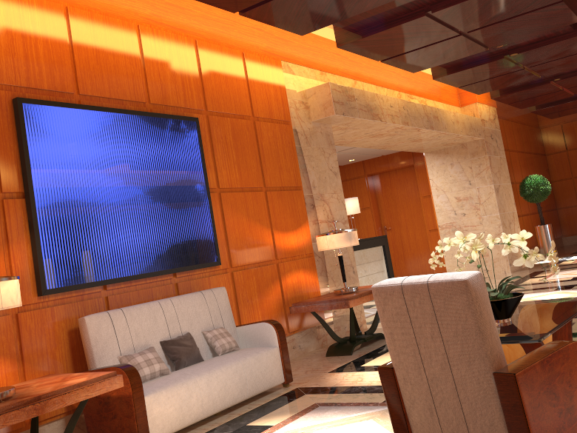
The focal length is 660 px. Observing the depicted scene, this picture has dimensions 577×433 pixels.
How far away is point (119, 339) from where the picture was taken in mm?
4828

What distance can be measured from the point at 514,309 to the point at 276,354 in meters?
2.18

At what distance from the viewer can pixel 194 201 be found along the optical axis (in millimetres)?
6123

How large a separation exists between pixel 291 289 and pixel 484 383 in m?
4.73

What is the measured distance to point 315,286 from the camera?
25.3 ft

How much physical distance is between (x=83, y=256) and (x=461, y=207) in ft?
33.1

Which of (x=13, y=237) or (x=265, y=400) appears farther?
(x=265, y=400)

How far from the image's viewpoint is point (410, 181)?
16.0m

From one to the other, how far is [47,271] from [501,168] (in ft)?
36.8

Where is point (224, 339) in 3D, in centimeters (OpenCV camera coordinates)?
(-54, 103, 553)

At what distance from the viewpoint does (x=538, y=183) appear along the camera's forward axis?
14815 millimetres

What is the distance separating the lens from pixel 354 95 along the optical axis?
8.73 meters

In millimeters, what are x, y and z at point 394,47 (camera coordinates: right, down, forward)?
(1237, -1967, 7598)

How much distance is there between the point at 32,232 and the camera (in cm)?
466

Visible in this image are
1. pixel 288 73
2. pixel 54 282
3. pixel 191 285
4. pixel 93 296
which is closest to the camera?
pixel 54 282

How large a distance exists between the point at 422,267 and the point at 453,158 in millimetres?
3345

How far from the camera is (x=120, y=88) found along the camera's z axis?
5641 mm

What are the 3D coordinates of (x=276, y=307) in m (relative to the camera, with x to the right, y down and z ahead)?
(-0.13, 0.96, 7.01)

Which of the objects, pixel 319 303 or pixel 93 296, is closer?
pixel 93 296

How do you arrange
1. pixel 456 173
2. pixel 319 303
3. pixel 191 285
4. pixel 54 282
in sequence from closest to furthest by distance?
pixel 54 282
pixel 191 285
pixel 319 303
pixel 456 173

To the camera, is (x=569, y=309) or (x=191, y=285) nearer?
(x=569, y=309)

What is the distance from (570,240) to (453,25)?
1375 centimetres

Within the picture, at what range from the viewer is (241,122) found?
23.1 ft
